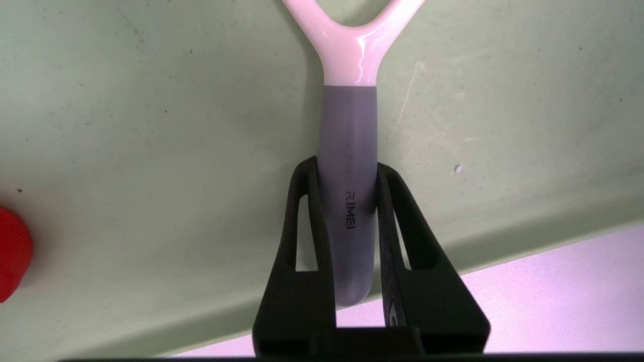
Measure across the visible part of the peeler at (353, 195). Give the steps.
Actual span ≈ 9.8 cm
Edge pixels: (353, 27), (353, 304)
Span in pixels = 304 - 27 = 277 px
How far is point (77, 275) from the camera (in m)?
0.14
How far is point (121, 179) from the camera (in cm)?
12.4
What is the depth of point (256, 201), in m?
0.13
